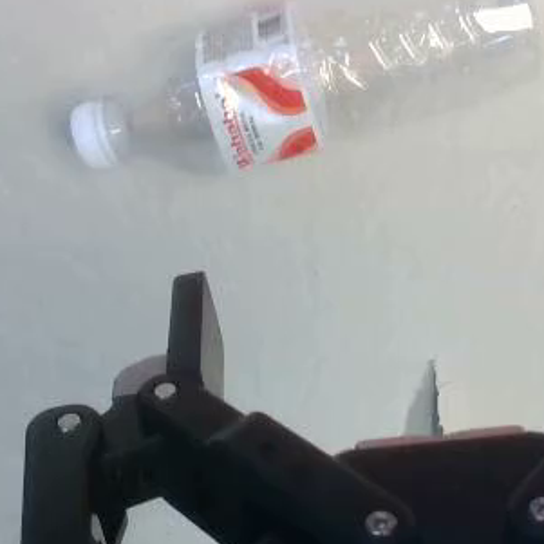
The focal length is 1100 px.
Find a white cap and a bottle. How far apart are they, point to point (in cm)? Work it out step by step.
White cap: pixel (100, 138), depth ≈ 54.2 cm
Bottle: pixel (290, 76), depth ≈ 50.4 cm
Difference across the image ≈ 9.4 cm
Depth difference = 54.2 − 50.4 = 3.8 cm
Straight-line distance = √(difference across the image² + depth difference²) = √(9.4² + 3.8²) = 10.1 cm
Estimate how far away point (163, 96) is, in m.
0.525
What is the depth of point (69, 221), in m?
0.629
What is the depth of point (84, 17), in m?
0.546
